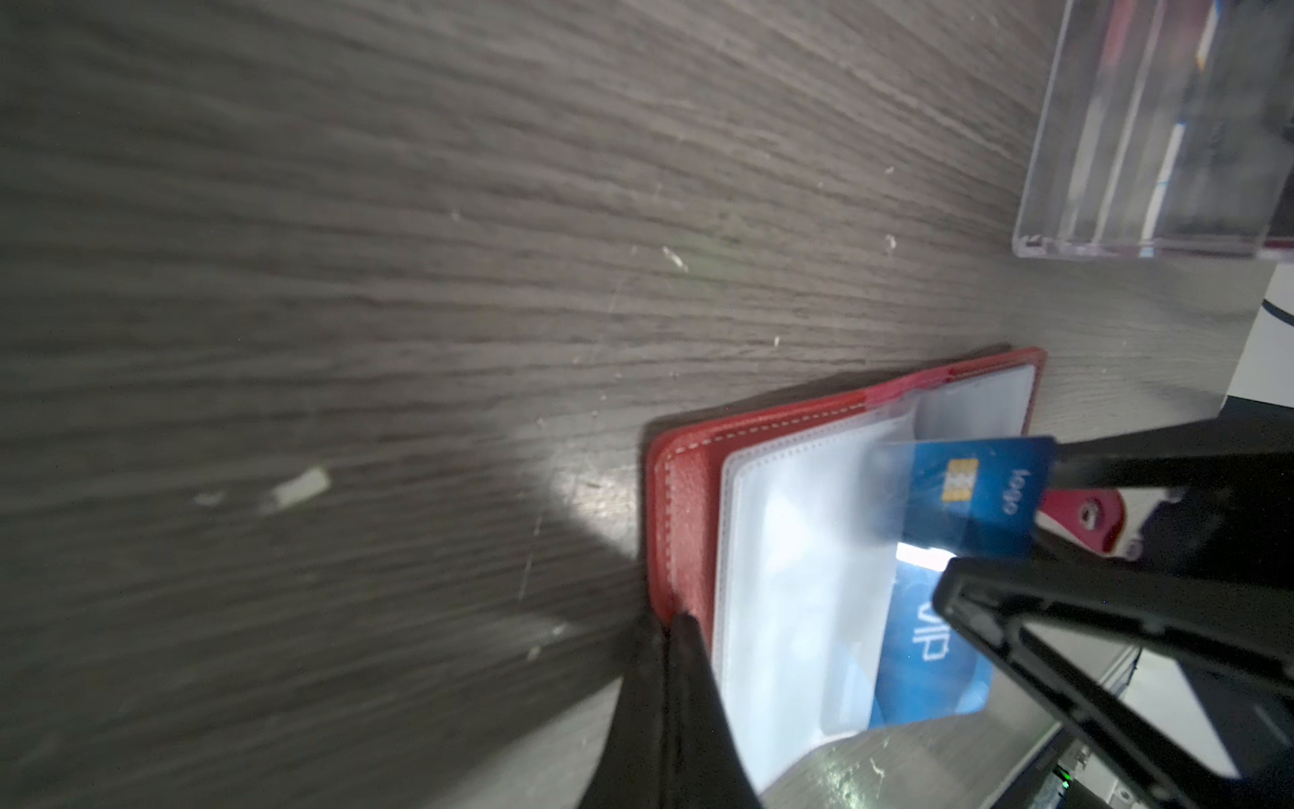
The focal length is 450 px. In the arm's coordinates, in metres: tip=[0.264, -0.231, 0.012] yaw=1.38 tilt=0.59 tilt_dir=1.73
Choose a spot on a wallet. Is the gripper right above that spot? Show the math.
Wallet: at (689, 504)
Going straight down, the gripper lands at: (645, 638)
Gap right in the picture ≈ 0.008 m
Gap up in the picture ≈ 0.030 m
Picture right, in the arm's axes = (cos(yaw), sin(yaw)) = (cos(1.38), sin(1.38)) = (0.190, 0.982)
Picture up, in the arm's axes = (-sin(yaw), cos(yaw)) = (-0.982, 0.190)
Move = gap right * picture right + gap up * picture up = 0.008 * (0.190, 0.982) + 0.030 * (-0.982, 0.190) = (-0.028, 0.014) m
New position = tip + move = (0.264, -0.231) + (-0.028, 0.014) = (0.236, -0.217) m
Length of the move = sqrt((-0.028)^2 + 0.014^2) = 0.031 m
Lined up (within 0.02 m)? 0.031 >= 0.02, so no
